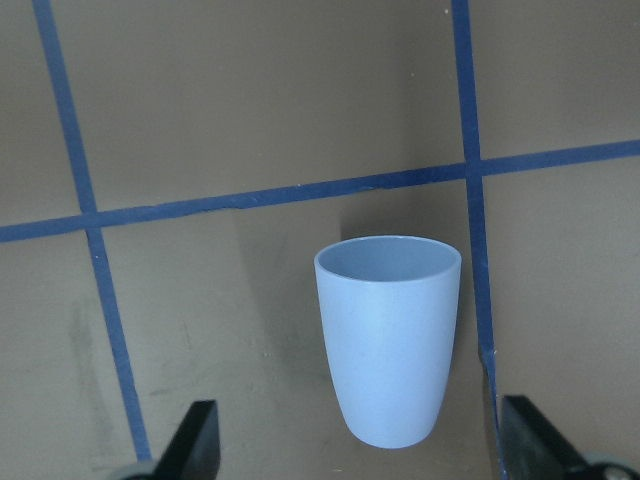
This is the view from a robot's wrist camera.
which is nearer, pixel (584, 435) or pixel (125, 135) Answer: pixel (125, 135)
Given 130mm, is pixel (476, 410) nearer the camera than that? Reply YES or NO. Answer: NO
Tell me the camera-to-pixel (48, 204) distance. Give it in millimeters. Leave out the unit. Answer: 269
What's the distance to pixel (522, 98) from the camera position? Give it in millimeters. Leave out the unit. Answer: 261
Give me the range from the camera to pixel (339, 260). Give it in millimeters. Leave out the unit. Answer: 256
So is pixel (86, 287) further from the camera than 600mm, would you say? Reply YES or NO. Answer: NO
